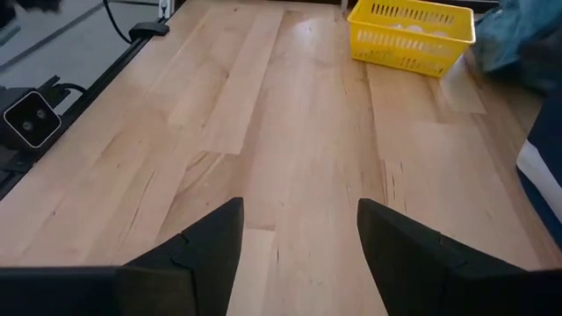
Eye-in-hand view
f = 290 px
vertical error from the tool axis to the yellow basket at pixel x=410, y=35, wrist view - up 78 mm
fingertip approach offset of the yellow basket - 289 mm
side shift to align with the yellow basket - right 152 mm
